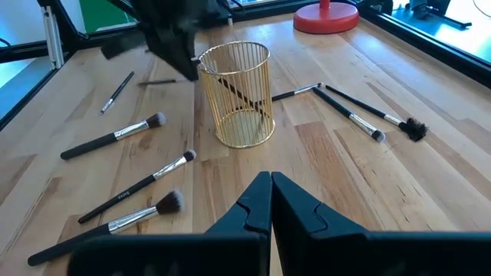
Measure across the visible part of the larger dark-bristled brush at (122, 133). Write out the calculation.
Physical span ≈ 14.2 cm
Endpoints: (63, 158), (164, 117)
Span in the image = sqrt((164 - 63)^2 + (158 - 117)^2) = 109 px
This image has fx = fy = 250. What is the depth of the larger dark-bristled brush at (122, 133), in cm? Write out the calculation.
Depth = focal length * physical span / span in the image = 250 * 14.2 / 109 = 32.6 cm
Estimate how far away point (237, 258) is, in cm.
3.6
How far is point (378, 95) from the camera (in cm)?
36.1
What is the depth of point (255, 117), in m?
0.30
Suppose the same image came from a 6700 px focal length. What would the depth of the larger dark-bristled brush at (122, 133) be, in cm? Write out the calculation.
Depth = focal length * physical span / span in the image = 6700 * 14.2 / 109 = 872.8 cm
